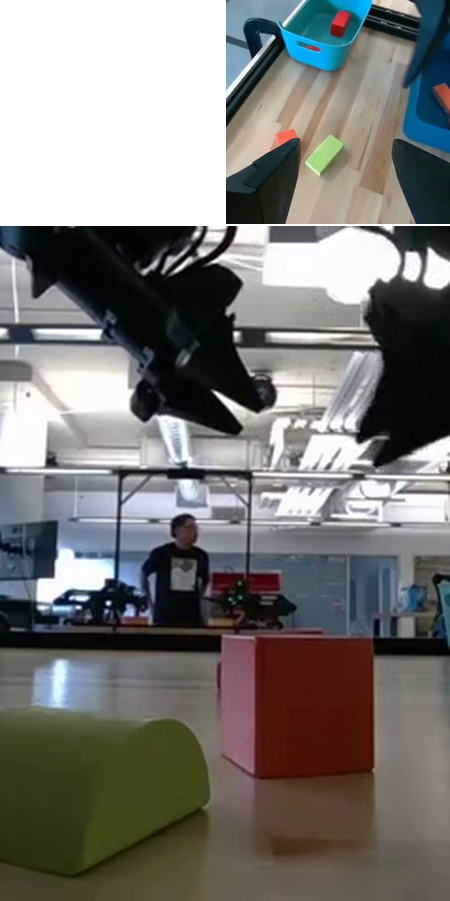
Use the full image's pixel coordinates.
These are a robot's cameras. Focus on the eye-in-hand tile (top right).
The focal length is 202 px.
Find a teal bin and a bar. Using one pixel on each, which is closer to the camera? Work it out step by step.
Teal bin: at (294, 41), depth ≈ 36.4 cm
Bar: at (323, 153), depth ≈ 30.9 cm
Compare the depths: 30.9 < 36.4
Closer: bar
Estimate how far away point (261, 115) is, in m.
0.349
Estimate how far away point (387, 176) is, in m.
0.312
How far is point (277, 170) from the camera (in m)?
0.071
